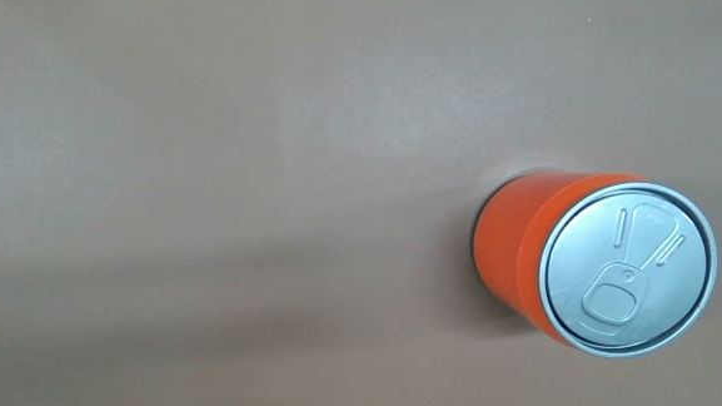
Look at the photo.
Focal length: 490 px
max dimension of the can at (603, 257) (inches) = 9.8
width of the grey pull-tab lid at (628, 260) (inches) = 6.4
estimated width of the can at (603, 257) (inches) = 6.5
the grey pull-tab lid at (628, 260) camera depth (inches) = 17.2
